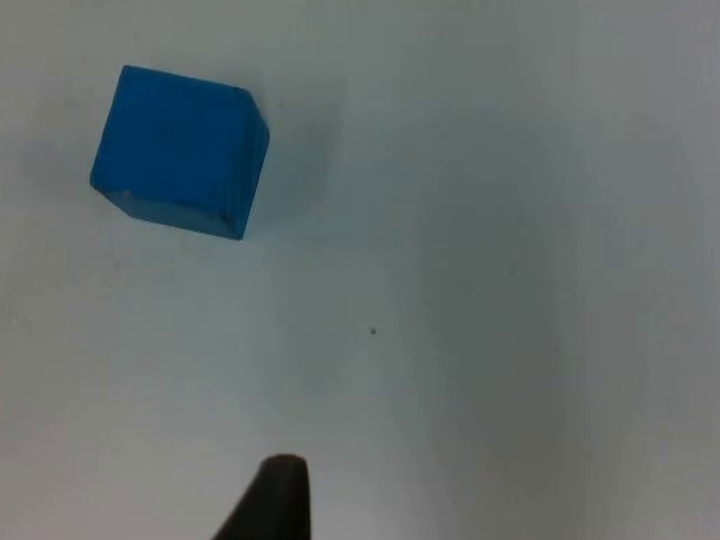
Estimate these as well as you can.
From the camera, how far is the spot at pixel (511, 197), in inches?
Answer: 13.6
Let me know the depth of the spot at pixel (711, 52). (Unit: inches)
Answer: 13.9
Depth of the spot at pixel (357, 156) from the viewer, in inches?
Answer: 13.9
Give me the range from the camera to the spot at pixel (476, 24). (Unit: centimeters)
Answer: 36.3
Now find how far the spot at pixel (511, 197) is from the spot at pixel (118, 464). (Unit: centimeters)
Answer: 19.7
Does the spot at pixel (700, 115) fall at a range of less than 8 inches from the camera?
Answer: no
